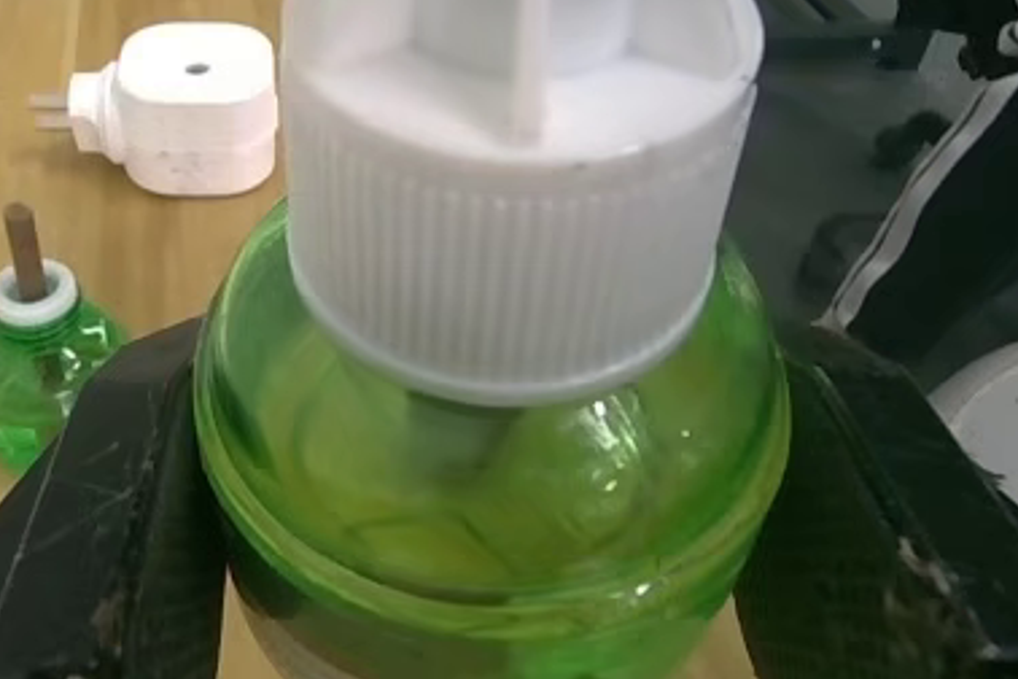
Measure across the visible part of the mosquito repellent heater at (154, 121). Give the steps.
Physical size ≈ 5.9 cm
Opposite edges: (154, 25), (154, 192)
Size in the image = 192 - 25 = 167 px
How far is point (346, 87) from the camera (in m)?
0.06
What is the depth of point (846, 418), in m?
0.07
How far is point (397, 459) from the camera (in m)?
0.06
